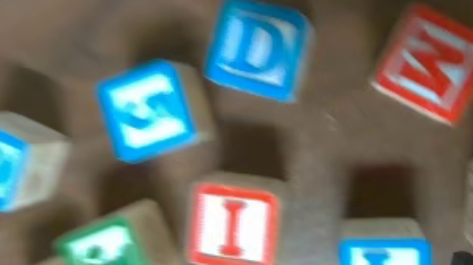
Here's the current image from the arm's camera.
### If this photo were rotated 90 degrees counterclockwise, would the blue-lettered block located at (254,63) be above or below the red-bordered cube located at (437,59)?
a. above
b. below
b

### Working rightmost-first in the camera view, which should be grasped before the other, the blue-lettered block located at (254,63) or the red-bordered cube located at (437,59)?
a. the blue-lettered block
b. the red-bordered cube
b

